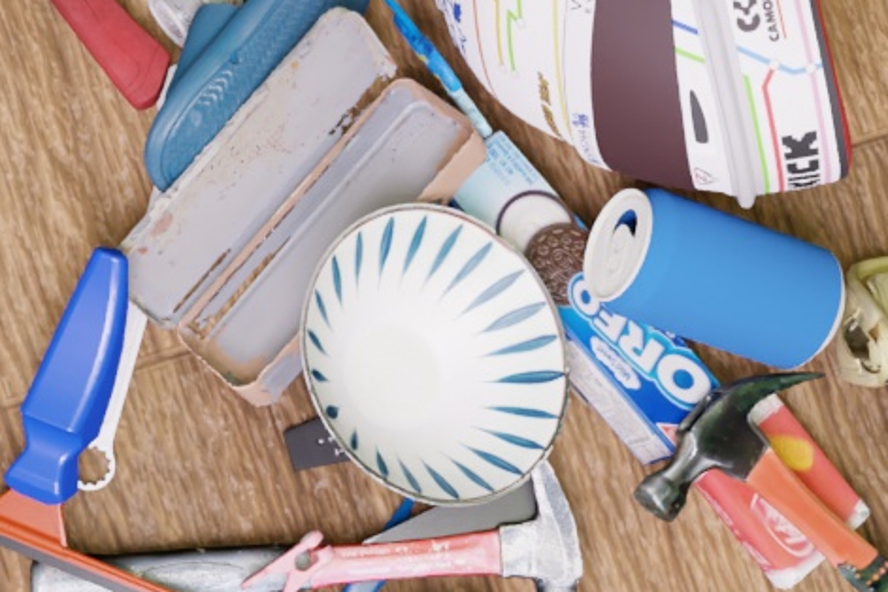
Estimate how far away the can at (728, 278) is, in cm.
104.1
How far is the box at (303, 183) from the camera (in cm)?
102.0
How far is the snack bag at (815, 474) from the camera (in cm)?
110.6
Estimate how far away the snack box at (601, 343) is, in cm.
108.5
